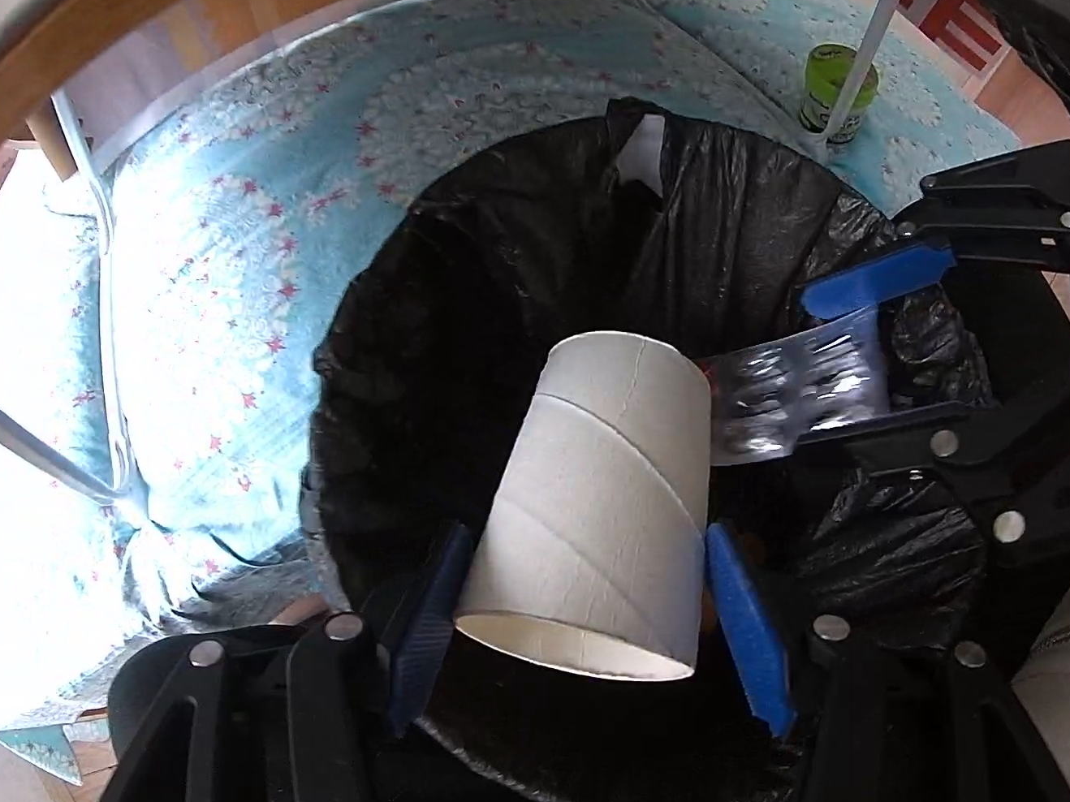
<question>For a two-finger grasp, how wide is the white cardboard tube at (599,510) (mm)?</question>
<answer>Around 51 millimeters, I'd say.</answer>
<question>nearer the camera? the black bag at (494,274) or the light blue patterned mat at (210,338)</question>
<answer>The black bag is nearer.</answer>
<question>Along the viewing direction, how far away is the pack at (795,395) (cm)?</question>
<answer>16.1 centimeters from the camera.</answer>
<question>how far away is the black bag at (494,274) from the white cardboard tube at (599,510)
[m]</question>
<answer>0.082 meters or so.</answer>
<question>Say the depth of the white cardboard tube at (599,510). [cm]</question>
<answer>That's 10.7 centimeters.</answer>
